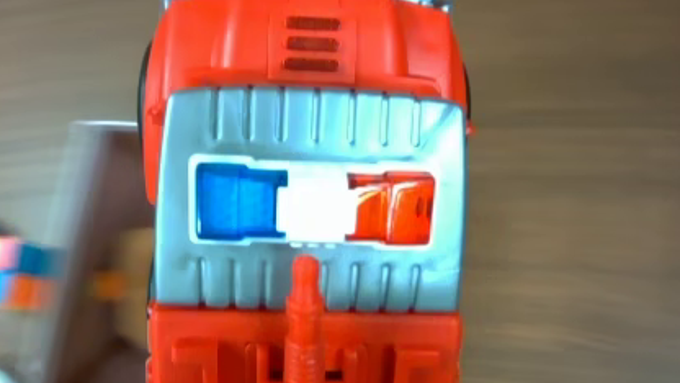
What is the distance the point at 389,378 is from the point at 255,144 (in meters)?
0.037

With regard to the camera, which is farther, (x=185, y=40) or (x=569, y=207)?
(x=569, y=207)

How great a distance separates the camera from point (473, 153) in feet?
1.277

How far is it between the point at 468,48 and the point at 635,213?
0.164m

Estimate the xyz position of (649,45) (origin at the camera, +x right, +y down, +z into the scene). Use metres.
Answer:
(0.215, -0.102, 0.392)

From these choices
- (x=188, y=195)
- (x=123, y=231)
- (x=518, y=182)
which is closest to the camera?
(x=188, y=195)

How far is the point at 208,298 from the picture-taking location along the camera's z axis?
7.1 cm

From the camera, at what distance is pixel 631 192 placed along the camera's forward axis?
1.200ft

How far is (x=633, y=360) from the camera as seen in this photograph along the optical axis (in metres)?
0.337

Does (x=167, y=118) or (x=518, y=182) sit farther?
(x=518, y=182)

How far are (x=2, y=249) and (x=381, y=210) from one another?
39.5cm

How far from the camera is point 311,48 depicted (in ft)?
0.247

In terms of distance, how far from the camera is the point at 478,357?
1.148 feet

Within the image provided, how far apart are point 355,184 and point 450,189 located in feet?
0.042

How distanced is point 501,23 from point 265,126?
38.5cm

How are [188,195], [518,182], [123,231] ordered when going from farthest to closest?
[518,182]
[123,231]
[188,195]

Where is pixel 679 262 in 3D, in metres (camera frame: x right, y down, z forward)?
(0.214, 0.046, 0.350)

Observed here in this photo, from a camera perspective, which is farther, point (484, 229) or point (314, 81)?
point (484, 229)

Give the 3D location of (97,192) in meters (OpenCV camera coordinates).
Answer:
(-0.158, 0.000, 0.333)

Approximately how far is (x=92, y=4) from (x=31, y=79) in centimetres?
8.9

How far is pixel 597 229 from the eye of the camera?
0.362 meters

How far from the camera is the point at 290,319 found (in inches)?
2.73

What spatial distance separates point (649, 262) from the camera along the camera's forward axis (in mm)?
352
